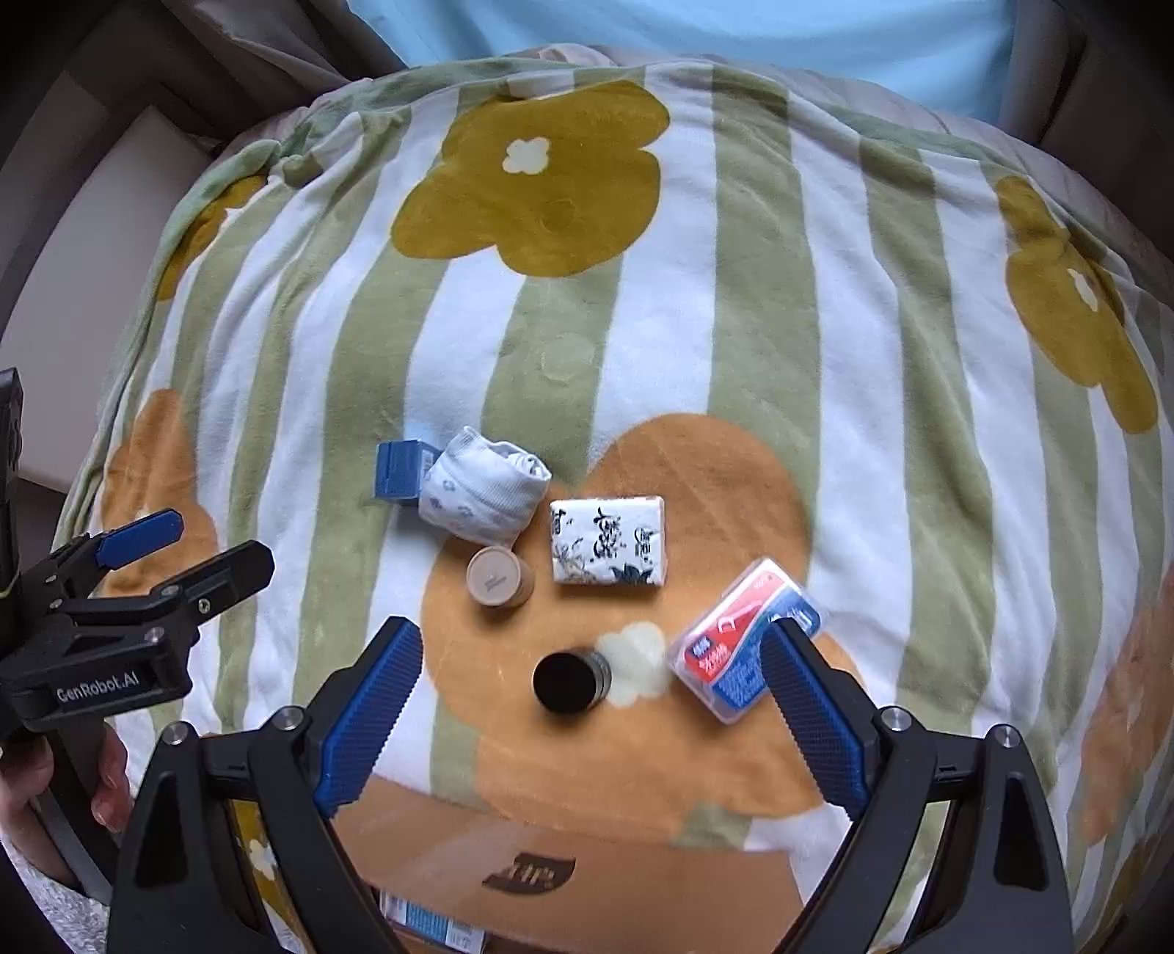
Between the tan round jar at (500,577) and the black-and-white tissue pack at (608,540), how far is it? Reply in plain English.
About 0.067m apart.
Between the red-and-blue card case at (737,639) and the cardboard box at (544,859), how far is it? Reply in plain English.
About 0.167m apart.
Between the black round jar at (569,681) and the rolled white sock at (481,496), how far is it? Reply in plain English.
About 0.115m apart.
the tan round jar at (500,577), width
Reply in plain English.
I'd say 0.041m.
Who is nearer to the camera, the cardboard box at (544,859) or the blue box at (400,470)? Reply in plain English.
The cardboard box.
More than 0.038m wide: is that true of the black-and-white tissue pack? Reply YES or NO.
YES
